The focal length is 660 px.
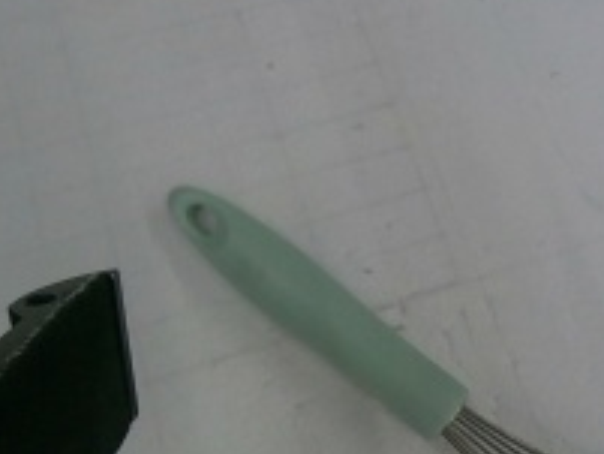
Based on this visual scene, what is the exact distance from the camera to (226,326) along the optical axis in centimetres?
23.7

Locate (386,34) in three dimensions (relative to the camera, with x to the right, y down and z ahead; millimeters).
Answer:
(36, -80, 276)

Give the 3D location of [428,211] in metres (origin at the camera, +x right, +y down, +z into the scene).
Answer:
(0.049, -0.006, 0.250)

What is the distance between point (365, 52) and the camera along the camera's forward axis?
0.896 feet

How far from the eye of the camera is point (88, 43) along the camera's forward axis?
0.903 feet

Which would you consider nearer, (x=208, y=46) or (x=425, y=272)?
(x=425, y=272)

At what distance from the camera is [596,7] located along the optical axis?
0.280m

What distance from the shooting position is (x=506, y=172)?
255 mm

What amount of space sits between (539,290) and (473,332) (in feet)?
0.102

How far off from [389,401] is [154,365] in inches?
3.27

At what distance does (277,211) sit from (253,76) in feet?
0.193

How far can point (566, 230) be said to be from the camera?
247 mm

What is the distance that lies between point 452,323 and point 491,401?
0.031 meters

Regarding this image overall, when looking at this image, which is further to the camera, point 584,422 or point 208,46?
point 208,46

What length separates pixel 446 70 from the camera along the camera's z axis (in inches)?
10.63

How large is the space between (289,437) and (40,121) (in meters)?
0.153

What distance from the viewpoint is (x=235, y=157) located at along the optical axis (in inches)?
10.16

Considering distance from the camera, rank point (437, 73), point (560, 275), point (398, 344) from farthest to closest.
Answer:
point (437, 73) → point (560, 275) → point (398, 344)

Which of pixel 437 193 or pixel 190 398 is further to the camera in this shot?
pixel 437 193

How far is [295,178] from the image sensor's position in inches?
10.04

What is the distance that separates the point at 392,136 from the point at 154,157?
0.302 ft

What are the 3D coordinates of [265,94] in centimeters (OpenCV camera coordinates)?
(-1.4, -5.2, 26.7)

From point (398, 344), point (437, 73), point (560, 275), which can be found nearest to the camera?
point (398, 344)
